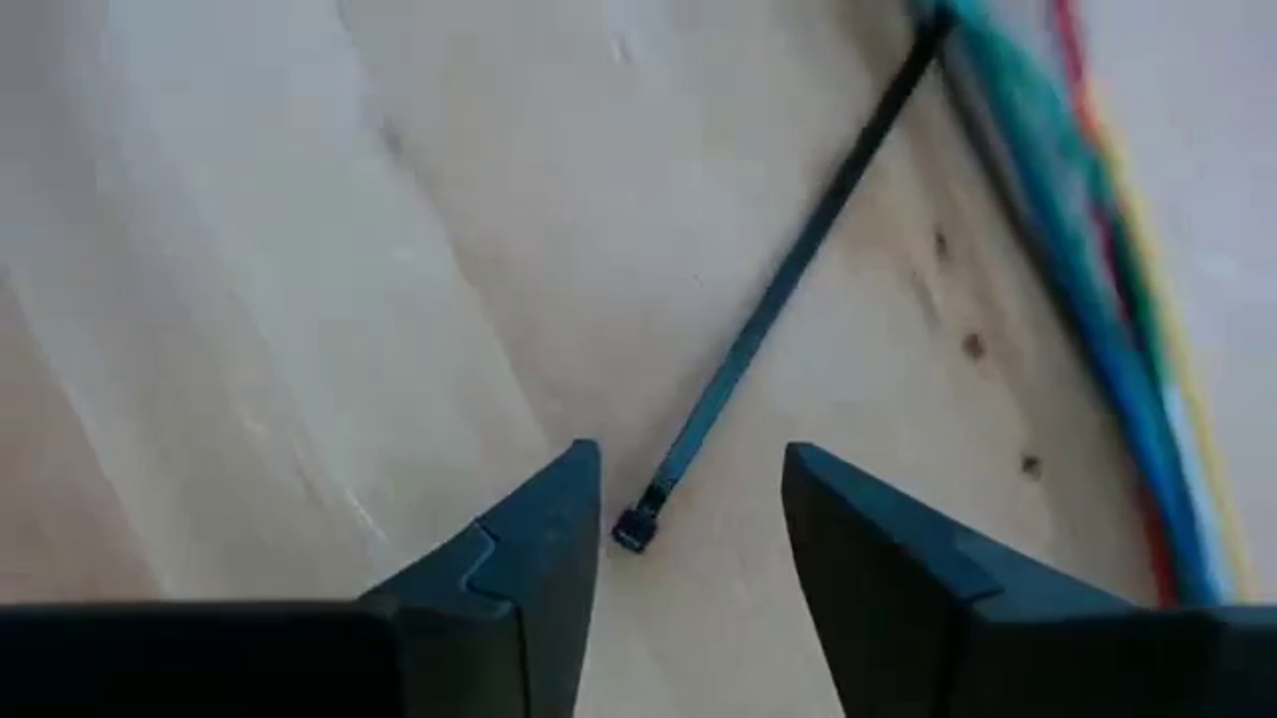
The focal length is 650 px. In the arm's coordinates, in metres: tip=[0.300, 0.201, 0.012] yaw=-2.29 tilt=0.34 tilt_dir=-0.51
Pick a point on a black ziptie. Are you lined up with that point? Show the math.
Black ziptie: at (779, 300)
Where the gripper would land: (700, 448)
Error right in the image ≈ 0.016 m
Error up in the image ≈ 0.030 m
Image right, in the arm's axes = (cos(yaw), sin(yaw)) = (cos(-2.29), sin(-2.29)) = (-0.659, -0.752)
Image up, in the arm's axes = (-sin(yaw), cos(yaw)) = (0.752, -0.659)
Move = error right × image right + error up × image up = 0.016 × (-0.659, -0.752) + 0.030 × (0.752, -0.659) = (0.012, -0.032) m
Goal = tip + move = (0.300, 0.201) + (0.012, -0.032) = (0.312, 0.169) m
Distance to move = √(0.012² + (-0.032)²) = 0.034 m
Lined up (within 0.02 m)? 0.034 ≥ 0.02, so no
